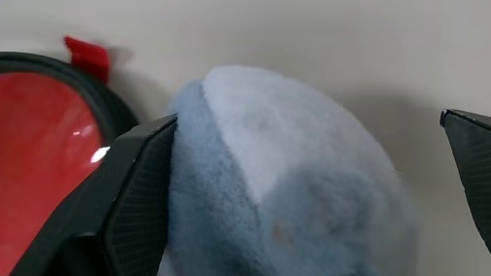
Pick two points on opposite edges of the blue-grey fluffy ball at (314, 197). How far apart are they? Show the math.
Actual size ≈ 5.7 cm
Opposite edges: (170, 190), (409, 203)
Apparent size = √((409 − 170)² + (203 − 190)²) = 239 px
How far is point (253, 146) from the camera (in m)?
0.080
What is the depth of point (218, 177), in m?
0.079
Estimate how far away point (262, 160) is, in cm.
7.8
